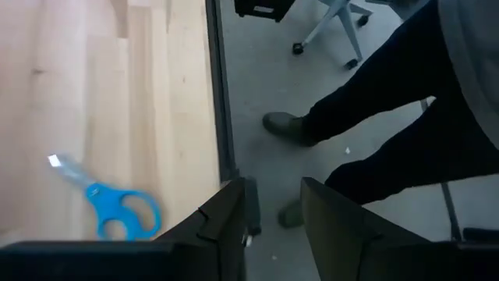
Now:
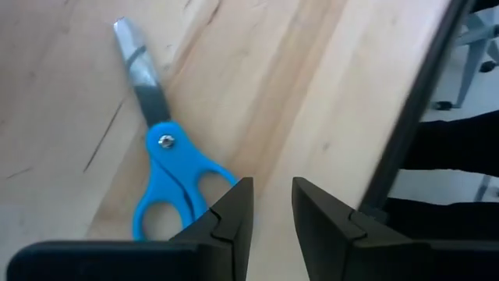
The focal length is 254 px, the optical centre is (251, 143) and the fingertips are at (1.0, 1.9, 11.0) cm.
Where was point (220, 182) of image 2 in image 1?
[132, 197]
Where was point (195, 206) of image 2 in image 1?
[125, 213]
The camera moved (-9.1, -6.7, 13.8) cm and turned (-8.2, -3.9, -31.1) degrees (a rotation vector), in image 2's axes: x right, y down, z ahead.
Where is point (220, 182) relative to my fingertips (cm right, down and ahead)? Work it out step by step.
Same point in image 1: (132, 197)
Lens distortion: small
With the camera's turn undone = (132, 197) rotated by (8.2, 3.9, 31.1) degrees = (151, 99)
Parallax in y = 99 - 182 = -83 px
Pixels from centre = 99 - 143 = -44 px
Depth = (focal length * move down - pixels from centre * move ahead) / parallax = (254 * (-6.7) - (-44) * 13.8) / (-83) = (-1701.8 - (-607.2)) / (-83) = -1094.6 / (-83) = 13.2 cm
Right of the camera = (x - centre x) * depth / focal length = (220 - 251) * 13.2 / 254 = -1.6 cm
Down from the camera = (y - centre y) * depth / focal length = (182 - 143) * 13.2 / 254 = 2.0 cm
Offset = (right, down, depth) - fingertips = (-1.6, 2.0, 13.2) - (1.0, 1.9, 11.0) = (-2.6, 0.1, 2.2) cm
If I closed now, would that point be between the fingertips? no
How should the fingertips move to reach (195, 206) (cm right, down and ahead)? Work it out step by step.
Same point in image 1: (125, 213)
Lens distortion: small
With the camera's turn undone = (125, 213) rotated by (8.2, 3.9, 31.1) degrees = (139, 108)
Parallax in y = 108 - 206 = -98 px
Pixels from centre = 108 - 143 = -35 px
Depth = (focal length * move down - pixels from centre * move ahead) / parallax = (254 * (-6.7) - (-35) * 13.8) / (-98) = (-1701.8 - (-483)) / (-98) = -1218.8 / (-98) = 12.4 cm
Right of the camera = (x - centre x) * depth / focal length = (195 - 251) * 12.4 / 254 = -2.7 cm
Down from the camera = (y - centre y) * depth / focal length = (206 - 143) * 12.4 / 254 = 3.1 cm
Offset = (right, down, depth) - fingertips = (-2.7, 3.1, 12.4) - (1.0, 1.9, 11.0) = (-3.7, 1.2, 1.4) cm
If I closed now, would that point be between the fingertips? maybe
